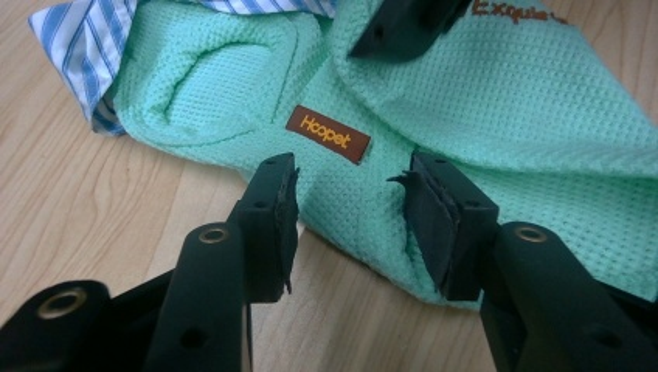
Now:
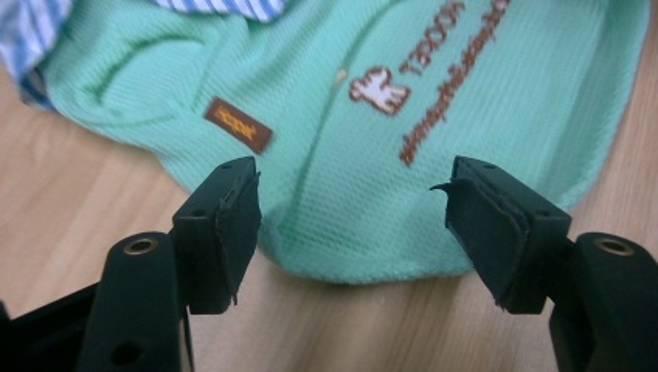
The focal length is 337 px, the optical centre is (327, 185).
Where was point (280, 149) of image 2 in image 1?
[379, 156]
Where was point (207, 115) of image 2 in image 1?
[291, 126]
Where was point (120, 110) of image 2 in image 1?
[192, 128]
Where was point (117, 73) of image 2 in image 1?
[180, 88]
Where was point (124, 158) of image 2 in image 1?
[203, 180]
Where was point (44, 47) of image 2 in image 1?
[111, 71]
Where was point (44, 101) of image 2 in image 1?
[112, 127]
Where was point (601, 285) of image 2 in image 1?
on the gripper
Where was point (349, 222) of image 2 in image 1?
hidden
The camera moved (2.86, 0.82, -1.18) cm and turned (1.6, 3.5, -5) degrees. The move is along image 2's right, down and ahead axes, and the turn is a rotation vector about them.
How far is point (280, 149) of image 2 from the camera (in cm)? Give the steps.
In image 1: (379, 156)
Lens distortion: small
Corrected for the turn = (379, 156) rotated by (-1.6, -3.5, 5) degrees = (360, 169)
Parallax in x = 360 − 280 = 80 px
Pixels from centre = 360 − 327 = 33 px
Depth = (focal length × move right − pixels from centre × move ahead) ÷ parallax = (337 × 2.86 − 33 × (-1.18)) ÷ 80 = (963.82 − (-38.94)) ÷ 80 = 1002.76 ÷ 80 = 12.5 cm
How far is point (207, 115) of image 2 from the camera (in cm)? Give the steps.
In image 1: (291, 126)
Lens distortion: small
Corrected for the turn = (291, 126) rotated by (-1.6, -3.5, 5) degrees = (275, 131)
Parallax in x = 275 − 207 = 68 px
Pixels from centre = 275 − 327 = -52 px
Depth = (focal length × move right − pixels from centre × move ahead) ÷ parallax = (337 × 2.86 − (-52) × (-1.18)) ÷ 68 = (963.82 − 61.36) ÷ 68 = 902.46 ÷ 68 = 13.3 cm
